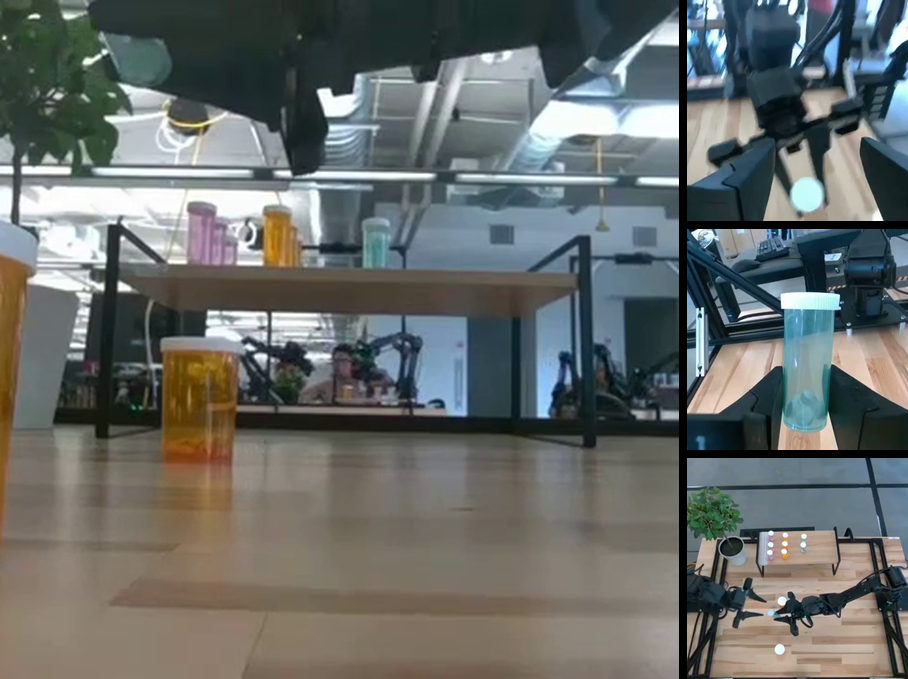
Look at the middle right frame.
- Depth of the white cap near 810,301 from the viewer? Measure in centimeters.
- 7.9 centimeters
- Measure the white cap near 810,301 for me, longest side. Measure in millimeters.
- 25 millimeters
